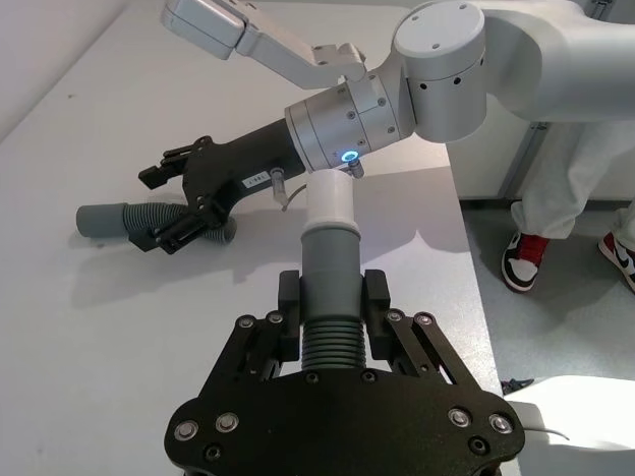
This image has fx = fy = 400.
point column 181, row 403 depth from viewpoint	10.4 inches.
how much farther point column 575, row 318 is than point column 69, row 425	37.1 inches.
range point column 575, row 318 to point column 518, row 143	21.8 inches.
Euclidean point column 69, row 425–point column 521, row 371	44.0 inches.
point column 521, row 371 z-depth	42.4 inches.
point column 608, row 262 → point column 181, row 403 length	60.2 inches.
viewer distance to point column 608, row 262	53.1 inches.
